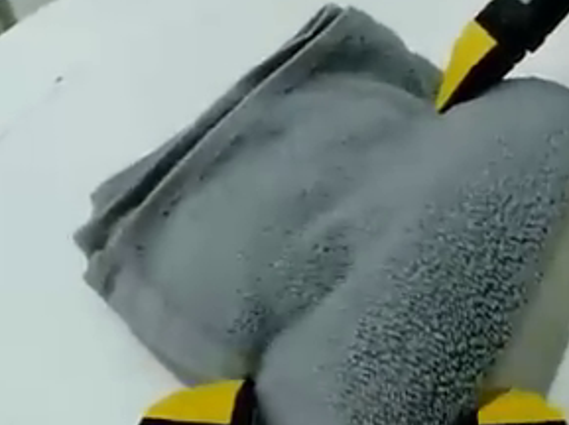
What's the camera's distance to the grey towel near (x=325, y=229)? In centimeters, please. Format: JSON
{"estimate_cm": 14.2}
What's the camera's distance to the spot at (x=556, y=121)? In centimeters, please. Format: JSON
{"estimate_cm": 13.6}
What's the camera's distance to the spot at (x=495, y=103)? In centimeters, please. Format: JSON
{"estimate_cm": 16.0}
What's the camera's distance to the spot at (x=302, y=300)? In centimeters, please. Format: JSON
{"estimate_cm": 12.7}
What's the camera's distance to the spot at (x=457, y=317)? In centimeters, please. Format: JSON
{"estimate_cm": 9.9}
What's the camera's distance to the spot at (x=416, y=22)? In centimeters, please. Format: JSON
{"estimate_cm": 30.9}
